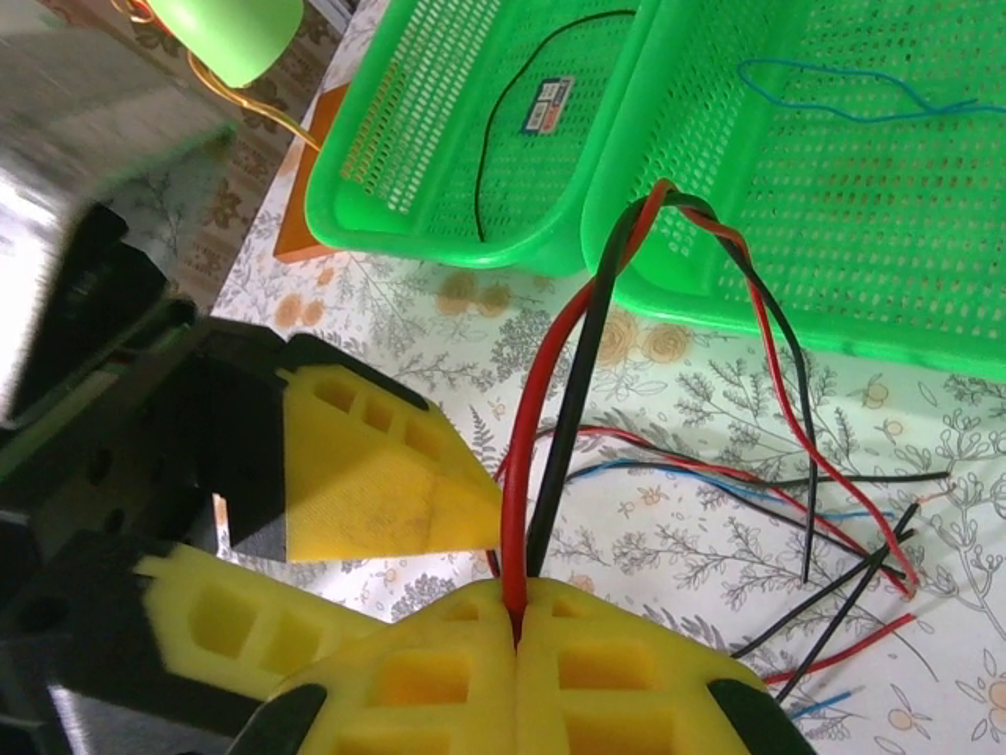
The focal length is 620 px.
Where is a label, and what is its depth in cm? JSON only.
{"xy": [554, 93], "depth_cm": 50.9}
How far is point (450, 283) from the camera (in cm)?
51.0
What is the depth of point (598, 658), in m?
0.072
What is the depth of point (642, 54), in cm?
34.4
